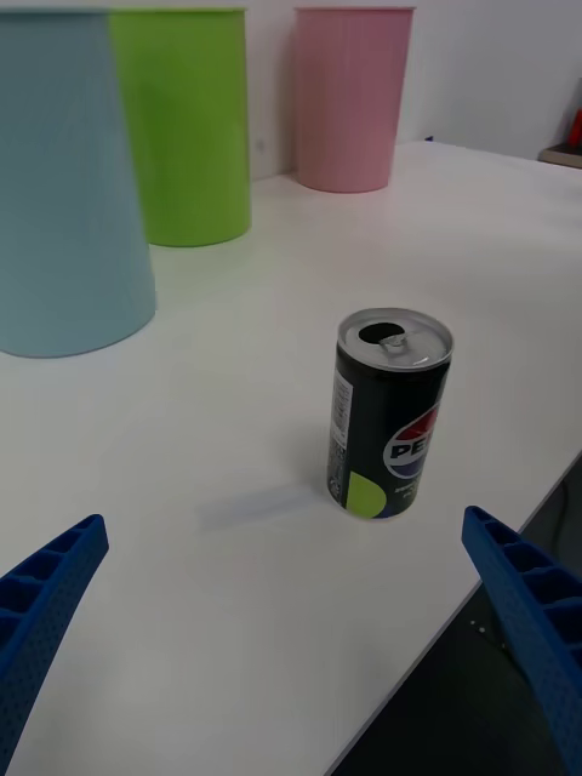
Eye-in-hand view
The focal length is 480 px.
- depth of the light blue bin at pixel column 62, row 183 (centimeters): 31
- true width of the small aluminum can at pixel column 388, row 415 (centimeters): 5
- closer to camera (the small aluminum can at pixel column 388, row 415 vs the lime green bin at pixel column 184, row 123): small aluminum can
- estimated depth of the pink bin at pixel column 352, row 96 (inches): 25
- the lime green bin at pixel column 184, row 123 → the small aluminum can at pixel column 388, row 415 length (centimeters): 41
